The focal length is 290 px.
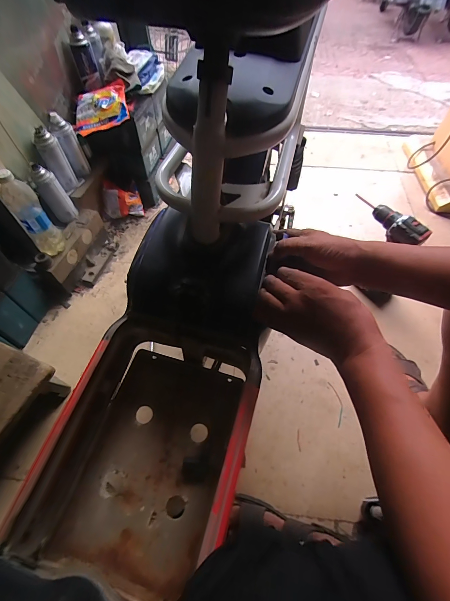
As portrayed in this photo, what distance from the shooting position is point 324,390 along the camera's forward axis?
2.306 ft

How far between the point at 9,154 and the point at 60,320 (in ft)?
1.41

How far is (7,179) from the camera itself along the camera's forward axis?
2.050 ft

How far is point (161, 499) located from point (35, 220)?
0.67 metres

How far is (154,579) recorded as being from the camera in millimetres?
408

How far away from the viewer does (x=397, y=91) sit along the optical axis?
203.7cm

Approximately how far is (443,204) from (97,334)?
1.27 meters

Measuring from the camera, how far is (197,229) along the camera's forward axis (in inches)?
15.62

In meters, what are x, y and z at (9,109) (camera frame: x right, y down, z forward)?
(-0.510, -0.451, 0.686)

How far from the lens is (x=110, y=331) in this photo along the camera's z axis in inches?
17.98

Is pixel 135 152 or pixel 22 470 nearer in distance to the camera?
pixel 22 470

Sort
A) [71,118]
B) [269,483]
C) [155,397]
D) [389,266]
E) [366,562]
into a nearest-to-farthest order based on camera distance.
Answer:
[366,562], [389,266], [155,397], [269,483], [71,118]

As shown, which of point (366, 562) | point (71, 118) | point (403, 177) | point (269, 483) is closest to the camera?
point (366, 562)

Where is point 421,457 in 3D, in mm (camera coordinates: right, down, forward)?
(164, 131, 242)

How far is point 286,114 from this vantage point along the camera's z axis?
34.1 cm

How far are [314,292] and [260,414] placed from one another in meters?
0.44

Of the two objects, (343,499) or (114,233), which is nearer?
(343,499)

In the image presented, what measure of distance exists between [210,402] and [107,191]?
31.53 inches

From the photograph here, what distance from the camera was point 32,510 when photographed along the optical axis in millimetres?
380

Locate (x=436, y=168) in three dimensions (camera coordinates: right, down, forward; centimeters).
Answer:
(85.8, -53.6, 117.7)

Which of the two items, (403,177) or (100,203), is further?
(403,177)

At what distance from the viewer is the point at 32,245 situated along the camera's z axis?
2.634 ft

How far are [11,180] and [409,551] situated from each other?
0.85m
